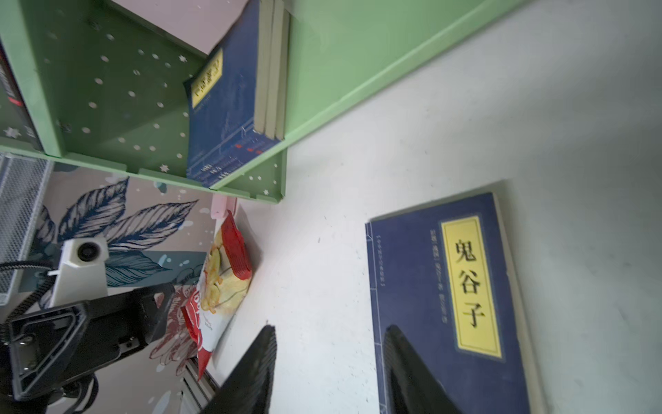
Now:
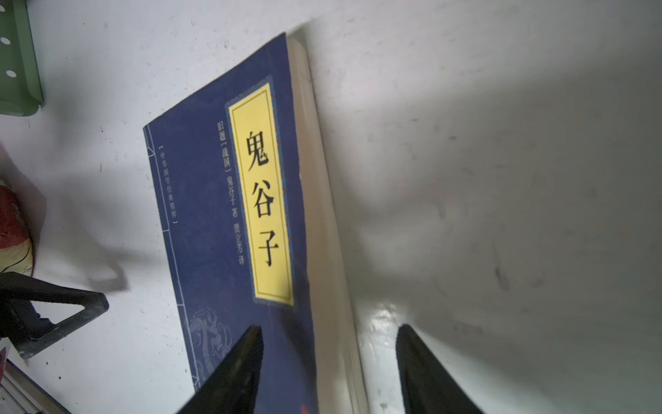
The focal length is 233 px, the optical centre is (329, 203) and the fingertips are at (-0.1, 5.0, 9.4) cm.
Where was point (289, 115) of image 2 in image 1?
[496, 237]
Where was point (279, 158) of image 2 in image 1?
[486, 260]
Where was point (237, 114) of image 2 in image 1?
[448, 228]
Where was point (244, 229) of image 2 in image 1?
[449, 299]
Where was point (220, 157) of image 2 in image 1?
[430, 250]
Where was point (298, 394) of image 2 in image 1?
out of view
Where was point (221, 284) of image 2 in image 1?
[421, 333]
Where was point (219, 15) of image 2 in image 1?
[429, 169]
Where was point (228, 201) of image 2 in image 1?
[434, 278]
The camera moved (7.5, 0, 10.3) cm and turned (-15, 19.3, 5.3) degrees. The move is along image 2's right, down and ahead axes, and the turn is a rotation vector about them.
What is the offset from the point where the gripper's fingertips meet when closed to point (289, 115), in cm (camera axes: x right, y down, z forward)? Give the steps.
In image 1: (496, 237)
Lens distortion: small
Corrected for the turn = (496, 237) rotated by (15, -19.3, -5.3) degrees = (397, 165)
Shift in x = 397 - 289 = 108 px
Pixels from centre = 397 - 329 = 68 px
Depth = (focal length · move right - pixels from centre · move ahead) / shift = (233 · 7.5 - 68 · 10.3) / 108 = (1747.5 - 700.4) / 108 = 1047.1 / 108 = 9.7 cm
Right of the camera ≈ -1.7 cm
Down from the camera ≈ -3.5 cm
From the fingertips = (right, down, depth) - fingertips = (-1.7, -3.5, 9.7) - (-0.1, 5.0, 9.4) = (-1.6, -8.5, 0.3) cm
Between the fingers? no
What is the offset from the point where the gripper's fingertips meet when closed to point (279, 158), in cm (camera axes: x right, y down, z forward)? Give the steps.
In image 1: (486, 260)
Lens distortion: small
Corrected for the turn = (486, 260) rotated by (15, -19.3, -5.3) degrees = (389, 185)
Shift in x = 389 - 279 = 110 px
Pixels from centre = 389 - 329 = 60 px
Depth = (focal length · move right - pixels from centre · move ahead) / shift = (233 · 7.5 - 60 · 10.3) / 110 = (1747.5 - 618) / 110 = 1129.5 / 110 = 10.3 cm
Right of the camera ≈ -2.2 cm
Down from the camera ≈ -1.8 cm
From the fingertips = (right, down, depth) - fingertips = (-2.2, -1.8, 10.3) - (-0.1, 5.0, 9.4) = (-2.1, -6.8, 0.9) cm
Between the fingers? no
